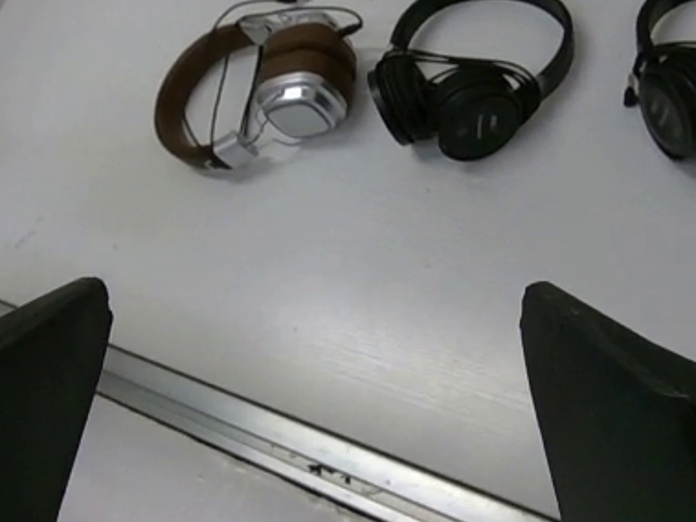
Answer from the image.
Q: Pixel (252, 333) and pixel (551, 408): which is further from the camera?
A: Pixel (252, 333)
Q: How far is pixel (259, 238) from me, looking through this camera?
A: Roughly 61.1 centimeters
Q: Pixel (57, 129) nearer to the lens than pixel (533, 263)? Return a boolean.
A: False
